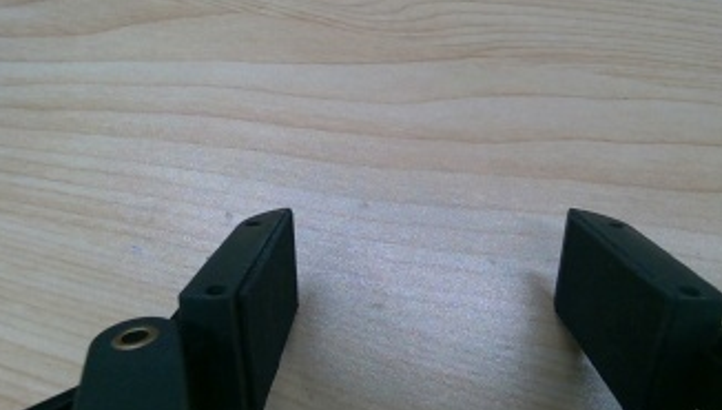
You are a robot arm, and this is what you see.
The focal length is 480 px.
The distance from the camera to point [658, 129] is 13 cm.
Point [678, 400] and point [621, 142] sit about 8 cm from each other.
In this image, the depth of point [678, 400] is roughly 6 cm.
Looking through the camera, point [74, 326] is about 11 cm away.
